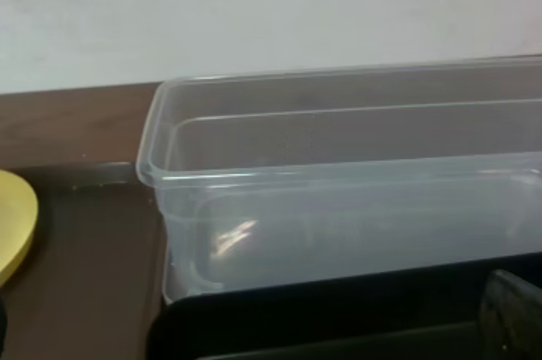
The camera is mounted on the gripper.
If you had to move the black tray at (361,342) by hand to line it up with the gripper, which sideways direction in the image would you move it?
Left
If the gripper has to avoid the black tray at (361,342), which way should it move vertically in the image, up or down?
Up
